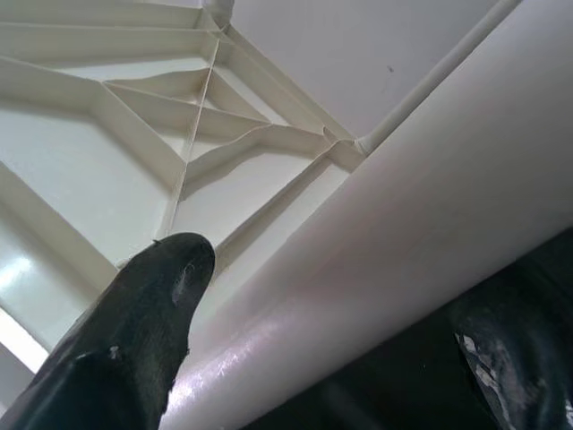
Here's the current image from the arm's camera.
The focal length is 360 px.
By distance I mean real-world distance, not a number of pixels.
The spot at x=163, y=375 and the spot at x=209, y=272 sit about 0.030 metres from each other.
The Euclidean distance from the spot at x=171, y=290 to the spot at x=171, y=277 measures 0.003 metres.
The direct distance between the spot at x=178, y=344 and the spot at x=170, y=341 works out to 0.003 metres.
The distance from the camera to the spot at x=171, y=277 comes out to 0.075 metres.
